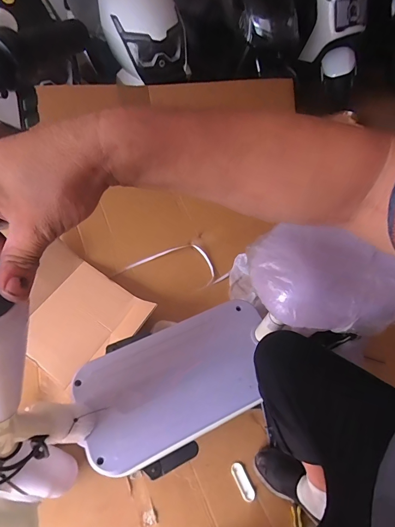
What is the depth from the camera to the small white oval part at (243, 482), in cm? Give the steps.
Edges: (234, 462), (252, 502)
Real size parallel to the image plane ~ 12.0 cm
Size in the image = sqrt((252 - 234)**2 + (502 - 462)**2) = 44 px
Focal length ~ 330 px
Depth = focal length * real size / size in the image = 330 * 12.0 / 44 = 90.0 cm
